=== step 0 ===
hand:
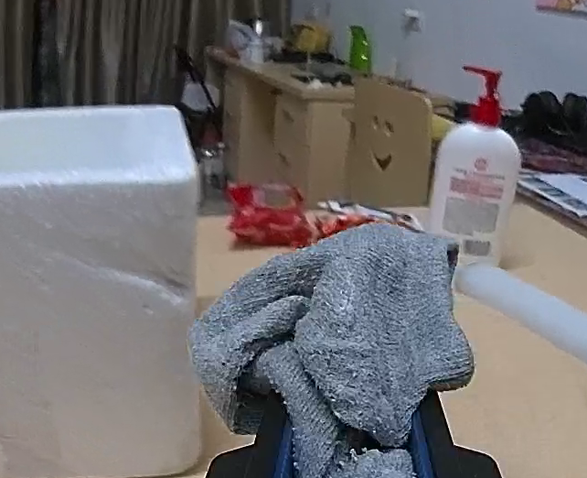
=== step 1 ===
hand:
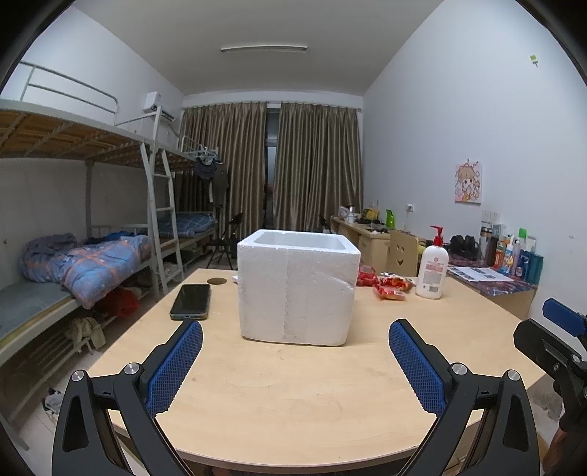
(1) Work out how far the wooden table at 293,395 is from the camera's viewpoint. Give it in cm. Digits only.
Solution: 23.9
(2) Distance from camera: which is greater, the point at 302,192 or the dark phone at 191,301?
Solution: point at 302,192
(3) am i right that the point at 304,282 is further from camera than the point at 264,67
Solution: No
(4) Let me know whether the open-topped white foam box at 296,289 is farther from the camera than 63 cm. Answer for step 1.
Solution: No
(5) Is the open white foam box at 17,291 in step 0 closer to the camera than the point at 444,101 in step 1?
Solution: Yes
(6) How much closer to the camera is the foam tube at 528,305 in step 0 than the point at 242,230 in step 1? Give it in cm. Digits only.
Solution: 358.4
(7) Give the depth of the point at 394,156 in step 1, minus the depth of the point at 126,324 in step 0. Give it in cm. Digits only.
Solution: 215.2
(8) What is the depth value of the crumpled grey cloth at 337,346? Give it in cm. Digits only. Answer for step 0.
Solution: 10.8
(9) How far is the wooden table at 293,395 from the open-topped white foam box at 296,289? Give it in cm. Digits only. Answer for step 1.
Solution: 14.8
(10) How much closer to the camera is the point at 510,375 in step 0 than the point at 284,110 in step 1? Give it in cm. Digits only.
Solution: 297.0
